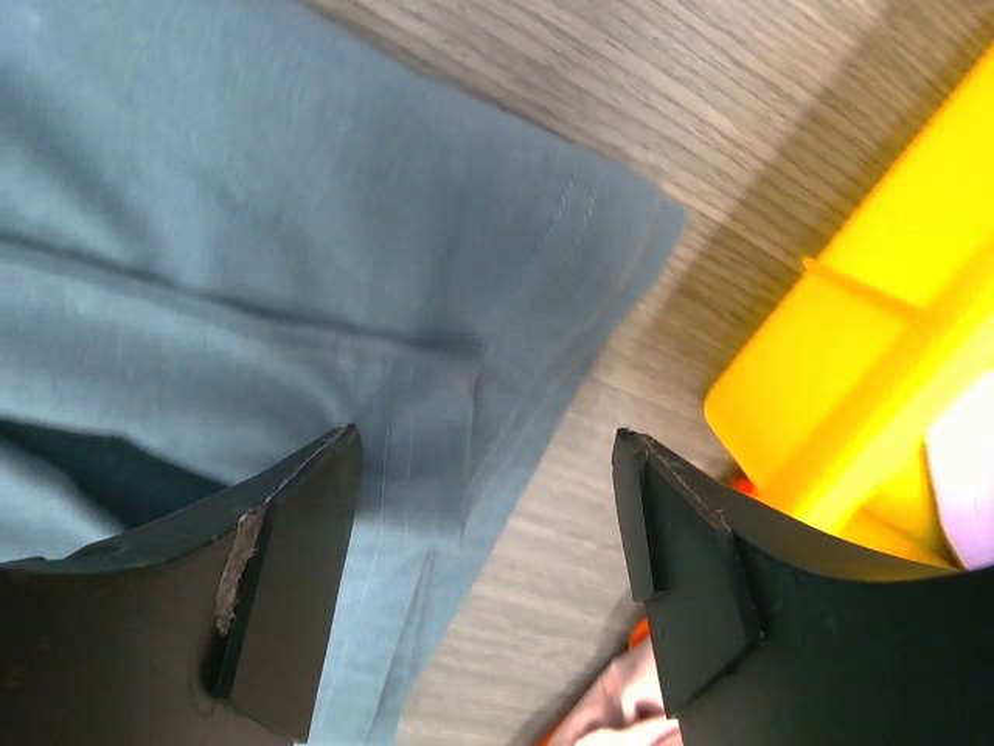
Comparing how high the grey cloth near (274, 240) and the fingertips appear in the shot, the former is higher.
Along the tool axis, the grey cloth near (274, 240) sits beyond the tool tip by 2.7 cm.
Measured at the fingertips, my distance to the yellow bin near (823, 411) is 7.5 cm.
